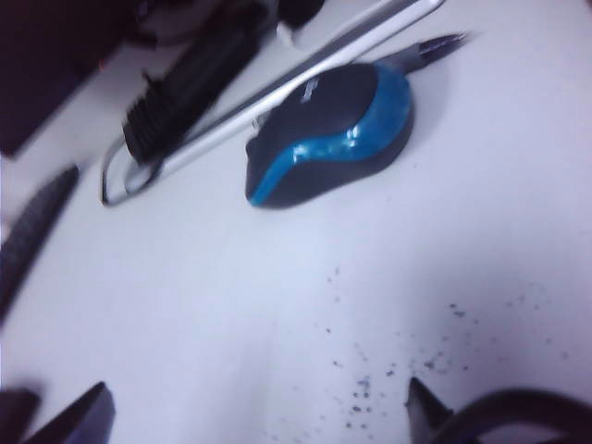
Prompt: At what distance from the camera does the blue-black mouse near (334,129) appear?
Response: About 180 mm.

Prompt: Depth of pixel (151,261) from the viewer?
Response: About 306 mm.

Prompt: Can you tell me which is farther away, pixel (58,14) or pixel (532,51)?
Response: Pixel (58,14).

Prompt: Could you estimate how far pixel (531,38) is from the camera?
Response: About 176 mm.

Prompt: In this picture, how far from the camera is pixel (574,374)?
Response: About 104 mm.

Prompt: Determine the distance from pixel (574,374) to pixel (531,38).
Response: About 137 mm.

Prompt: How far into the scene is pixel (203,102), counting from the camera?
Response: About 381 mm.

